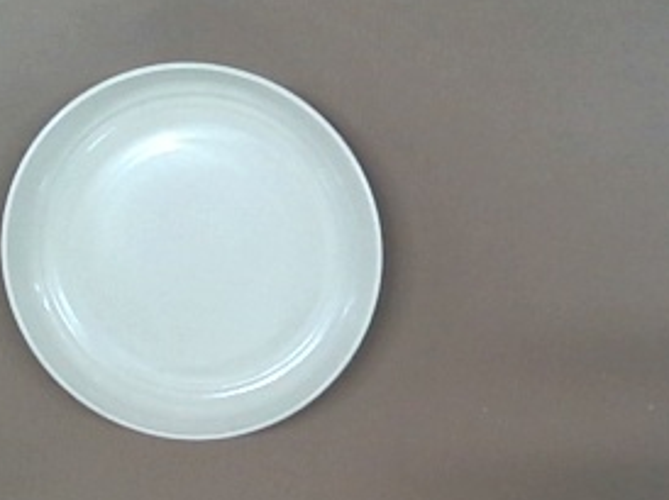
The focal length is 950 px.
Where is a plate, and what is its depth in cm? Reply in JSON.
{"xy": [196, 235], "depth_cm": 51.1}
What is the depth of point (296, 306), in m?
0.518
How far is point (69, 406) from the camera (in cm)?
53.7
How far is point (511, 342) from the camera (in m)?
0.524
